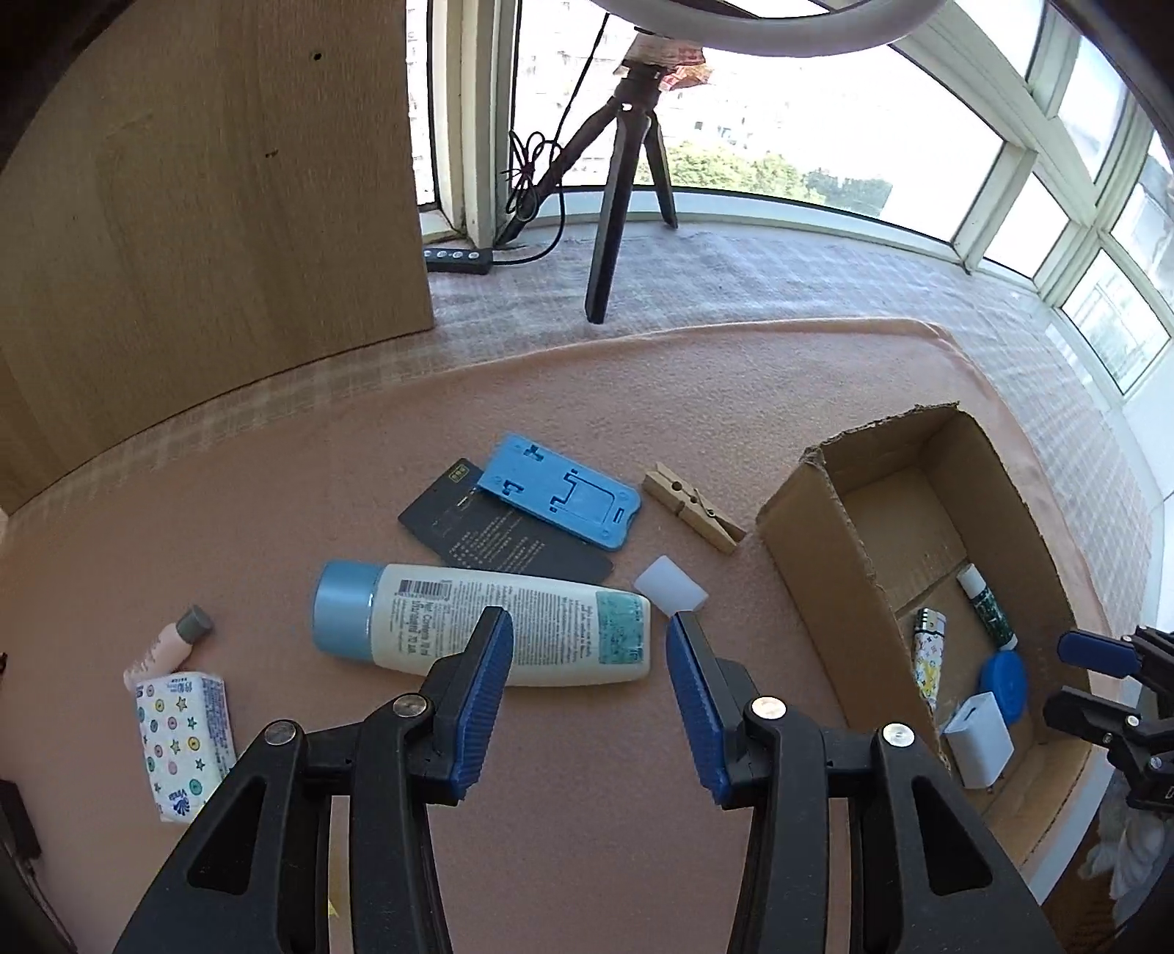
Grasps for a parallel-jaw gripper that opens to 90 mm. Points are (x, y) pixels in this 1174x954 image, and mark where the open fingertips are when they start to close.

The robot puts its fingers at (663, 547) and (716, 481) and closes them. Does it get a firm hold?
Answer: No

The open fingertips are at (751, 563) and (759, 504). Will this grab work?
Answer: No

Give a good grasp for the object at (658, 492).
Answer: [[689, 547], [699, 486]]

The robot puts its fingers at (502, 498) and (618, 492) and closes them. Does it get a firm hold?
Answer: No

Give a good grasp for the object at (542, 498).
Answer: [[533, 542], [585, 453]]

